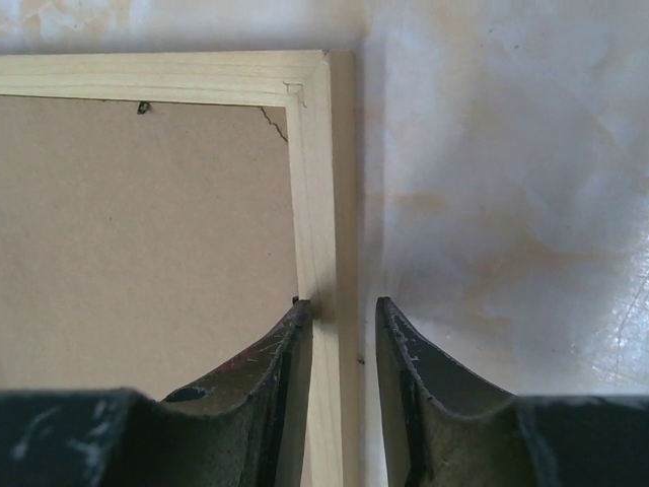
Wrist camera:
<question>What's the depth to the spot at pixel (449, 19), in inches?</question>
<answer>4.3 in</answer>
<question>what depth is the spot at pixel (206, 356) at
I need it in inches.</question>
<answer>8.2 in</answer>
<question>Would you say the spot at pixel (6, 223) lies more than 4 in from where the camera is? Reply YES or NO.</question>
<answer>YES</answer>
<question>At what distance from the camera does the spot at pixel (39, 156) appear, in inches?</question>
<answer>8.5 in</answer>
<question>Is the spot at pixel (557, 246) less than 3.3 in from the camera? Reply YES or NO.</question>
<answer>NO</answer>
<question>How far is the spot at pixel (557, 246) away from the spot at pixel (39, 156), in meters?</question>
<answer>0.227 m</answer>
